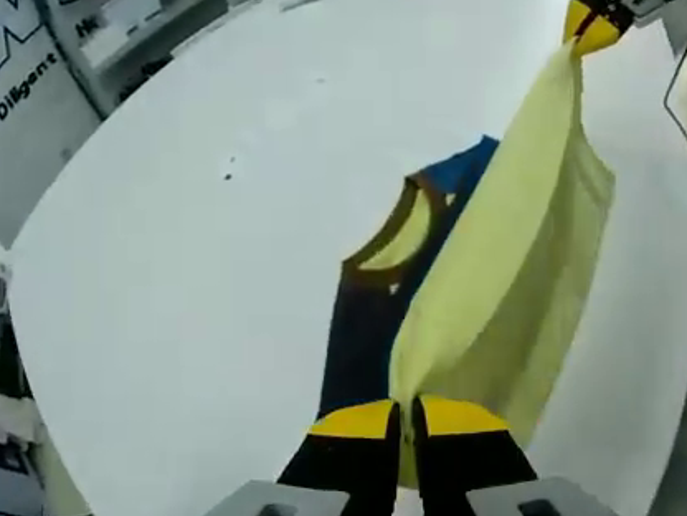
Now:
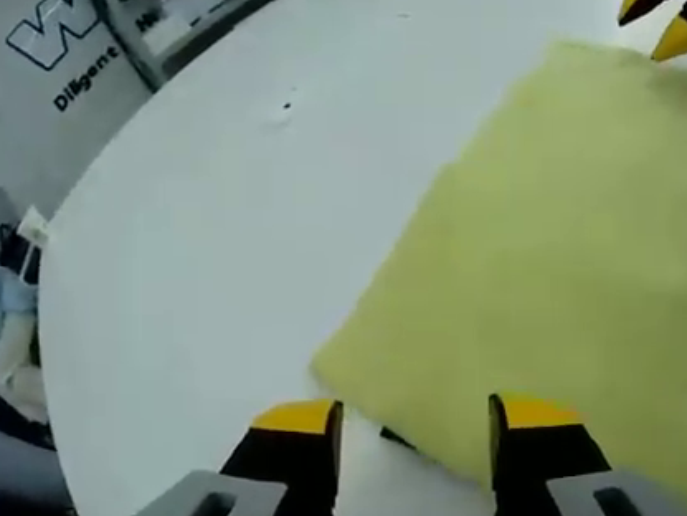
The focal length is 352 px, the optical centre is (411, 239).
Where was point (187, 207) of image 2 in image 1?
[156, 263]
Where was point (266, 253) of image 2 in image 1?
[228, 308]
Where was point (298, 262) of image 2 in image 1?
[251, 315]
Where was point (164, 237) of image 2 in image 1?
[141, 287]
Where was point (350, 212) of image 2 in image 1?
[284, 279]
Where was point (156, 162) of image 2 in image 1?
[117, 211]
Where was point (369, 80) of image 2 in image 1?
[292, 157]
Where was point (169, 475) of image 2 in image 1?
[178, 467]
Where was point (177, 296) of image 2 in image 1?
[163, 338]
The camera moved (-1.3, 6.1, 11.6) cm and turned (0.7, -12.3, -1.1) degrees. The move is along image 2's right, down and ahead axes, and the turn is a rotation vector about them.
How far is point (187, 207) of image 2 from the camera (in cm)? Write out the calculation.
Match in image 1: (156, 263)
Lens distortion: too large to triangulate
Estimated depth ≈ 29.8 cm
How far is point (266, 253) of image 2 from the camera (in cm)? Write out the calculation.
Match in image 1: (228, 308)
Lens distortion: too large to triangulate
Estimated depth ≈ 23.5 cm
